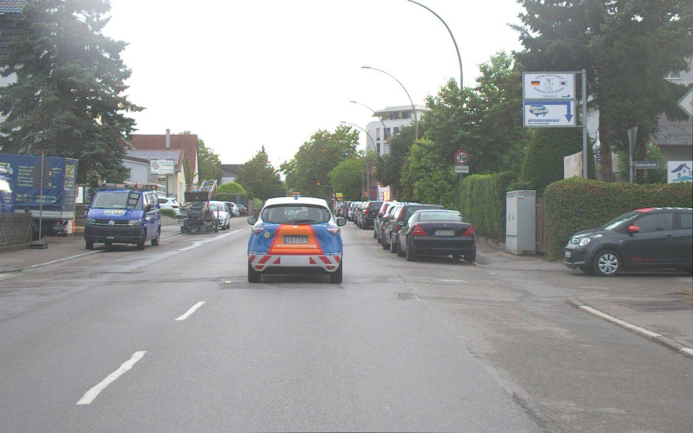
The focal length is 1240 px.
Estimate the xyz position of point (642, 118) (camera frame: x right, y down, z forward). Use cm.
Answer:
(732, -229, 3034)

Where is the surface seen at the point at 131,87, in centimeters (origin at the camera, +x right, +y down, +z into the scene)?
(-902, -524, 5242)

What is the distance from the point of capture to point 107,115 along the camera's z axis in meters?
51.5

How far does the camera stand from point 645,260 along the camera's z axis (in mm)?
25886

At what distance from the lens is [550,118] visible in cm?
2996

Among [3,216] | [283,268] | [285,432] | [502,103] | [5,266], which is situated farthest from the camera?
[502,103]

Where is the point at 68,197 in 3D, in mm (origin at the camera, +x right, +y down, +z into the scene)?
(-9636, -495, 43167)

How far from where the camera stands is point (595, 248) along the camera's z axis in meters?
26.0

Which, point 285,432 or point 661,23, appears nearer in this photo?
point 285,432

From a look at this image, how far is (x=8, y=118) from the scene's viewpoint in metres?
60.9

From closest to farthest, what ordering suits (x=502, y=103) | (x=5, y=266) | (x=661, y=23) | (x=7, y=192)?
(x=5, y=266) → (x=661, y=23) → (x=7, y=192) → (x=502, y=103)

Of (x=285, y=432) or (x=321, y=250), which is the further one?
(x=321, y=250)

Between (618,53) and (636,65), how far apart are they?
664mm

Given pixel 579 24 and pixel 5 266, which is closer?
pixel 5 266

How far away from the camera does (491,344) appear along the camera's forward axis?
13279mm

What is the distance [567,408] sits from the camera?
921 centimetres

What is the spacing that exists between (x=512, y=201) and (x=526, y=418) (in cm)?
2978

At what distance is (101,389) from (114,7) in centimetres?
4407

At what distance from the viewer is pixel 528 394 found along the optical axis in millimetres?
9841

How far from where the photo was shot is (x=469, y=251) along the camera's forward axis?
30078mm

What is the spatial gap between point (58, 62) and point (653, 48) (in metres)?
29.2

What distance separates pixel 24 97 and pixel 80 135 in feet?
10.1

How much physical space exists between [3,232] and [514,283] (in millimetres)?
16542
